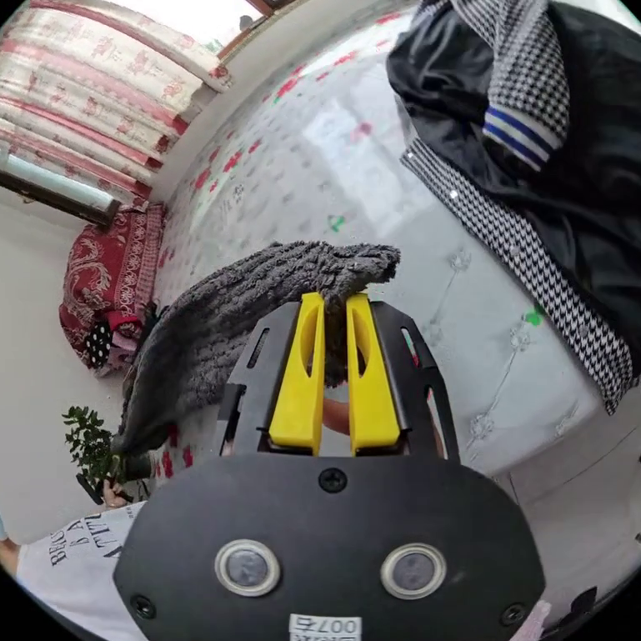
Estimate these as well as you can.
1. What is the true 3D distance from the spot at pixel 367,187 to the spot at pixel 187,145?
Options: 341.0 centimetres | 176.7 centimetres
176.7 centimetres
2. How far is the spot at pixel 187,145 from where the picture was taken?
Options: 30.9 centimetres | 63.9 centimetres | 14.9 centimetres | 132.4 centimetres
132.4 centimetres
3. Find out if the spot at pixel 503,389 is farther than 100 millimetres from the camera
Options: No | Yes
Yes
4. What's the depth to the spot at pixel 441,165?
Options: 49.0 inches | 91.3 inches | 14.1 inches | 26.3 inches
14.1 inches
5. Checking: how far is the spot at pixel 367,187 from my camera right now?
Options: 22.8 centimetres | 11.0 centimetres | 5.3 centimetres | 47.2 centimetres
47.2 centimetres
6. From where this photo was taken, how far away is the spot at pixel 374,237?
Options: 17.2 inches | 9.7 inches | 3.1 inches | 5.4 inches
17.2 inches
